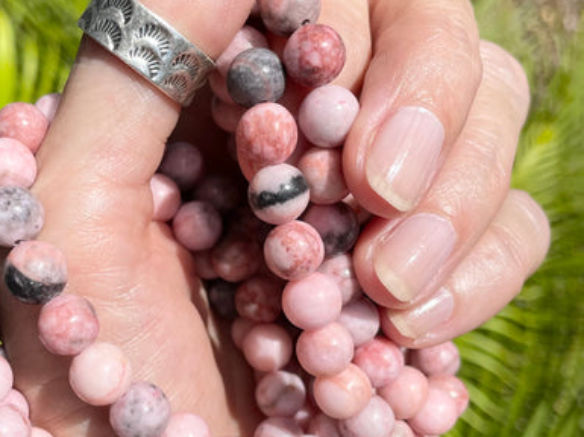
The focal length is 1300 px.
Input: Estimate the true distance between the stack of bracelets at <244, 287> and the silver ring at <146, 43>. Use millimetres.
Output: roughly 50 millimeters
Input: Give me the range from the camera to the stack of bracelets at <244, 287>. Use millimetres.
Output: roughly 225 millimeters
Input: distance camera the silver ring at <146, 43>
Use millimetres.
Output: roughly 195 millimeters
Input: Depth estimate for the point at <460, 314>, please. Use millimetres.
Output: roughly 237 millimeters
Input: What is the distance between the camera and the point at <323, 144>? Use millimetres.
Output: roughly 207 millimeters
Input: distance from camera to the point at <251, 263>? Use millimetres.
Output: roughly 224 millimeters
